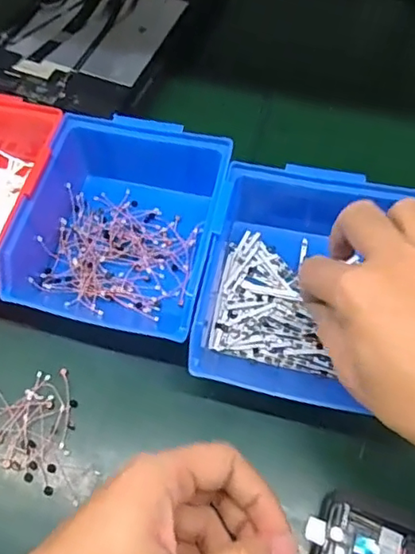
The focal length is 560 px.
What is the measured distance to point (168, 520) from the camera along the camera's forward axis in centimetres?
25.4

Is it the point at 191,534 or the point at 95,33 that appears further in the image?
the point at 95,33

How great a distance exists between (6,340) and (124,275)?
91 millimetres

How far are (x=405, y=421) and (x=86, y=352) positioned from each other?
19.7 cm

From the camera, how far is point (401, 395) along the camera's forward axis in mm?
257

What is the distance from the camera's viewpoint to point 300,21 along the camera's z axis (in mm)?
1125

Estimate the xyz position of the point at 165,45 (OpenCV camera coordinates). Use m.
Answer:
(-0.037, -0.206, 0.488)

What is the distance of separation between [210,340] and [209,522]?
11.0 cm

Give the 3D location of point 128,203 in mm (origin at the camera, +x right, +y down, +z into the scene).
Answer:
(-59, -55, 414)

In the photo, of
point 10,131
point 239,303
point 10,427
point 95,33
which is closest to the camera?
point 10,427

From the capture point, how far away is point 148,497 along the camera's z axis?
25.4 cm

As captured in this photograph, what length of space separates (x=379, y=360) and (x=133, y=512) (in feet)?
0.41

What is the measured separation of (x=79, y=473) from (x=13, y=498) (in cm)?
4.0

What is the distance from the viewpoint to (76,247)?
0.40 metres

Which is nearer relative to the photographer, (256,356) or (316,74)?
(256,356)

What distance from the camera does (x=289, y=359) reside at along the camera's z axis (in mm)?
369

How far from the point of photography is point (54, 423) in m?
0.35

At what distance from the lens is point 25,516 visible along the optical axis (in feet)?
1.07

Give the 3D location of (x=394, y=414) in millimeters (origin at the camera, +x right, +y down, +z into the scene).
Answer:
(82, 60, 263)

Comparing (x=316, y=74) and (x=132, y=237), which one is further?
(x=316, y=74)

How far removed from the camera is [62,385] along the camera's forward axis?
35.7 cm

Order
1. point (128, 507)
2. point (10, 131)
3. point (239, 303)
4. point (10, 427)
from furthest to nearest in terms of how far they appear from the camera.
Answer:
point (10, 131) → point (239, 303) → point (10, 427) → point (128, 507)

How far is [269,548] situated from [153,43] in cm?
40.1
